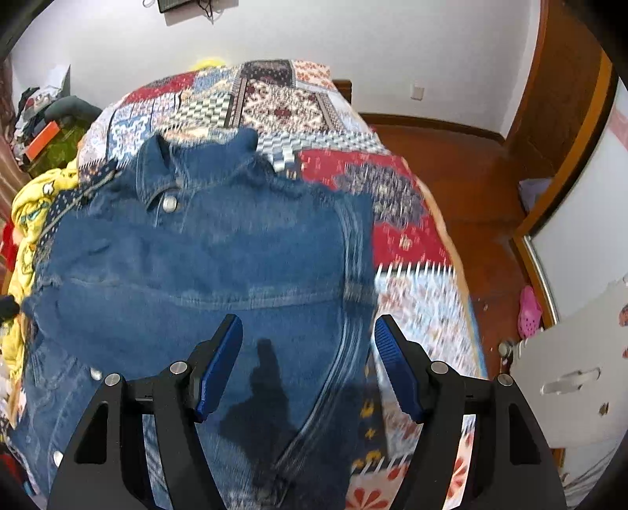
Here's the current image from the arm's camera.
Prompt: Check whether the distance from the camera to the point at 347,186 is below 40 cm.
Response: Yes

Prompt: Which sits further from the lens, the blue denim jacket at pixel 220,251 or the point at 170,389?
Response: The blue denim jacket at pixel 220,251

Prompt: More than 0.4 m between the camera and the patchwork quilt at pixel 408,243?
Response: No

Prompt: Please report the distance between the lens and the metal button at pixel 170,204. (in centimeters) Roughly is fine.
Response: About 25 cm

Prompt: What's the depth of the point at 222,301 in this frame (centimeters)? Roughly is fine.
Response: About 19 cm

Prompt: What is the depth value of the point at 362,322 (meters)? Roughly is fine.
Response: About 0.17 m

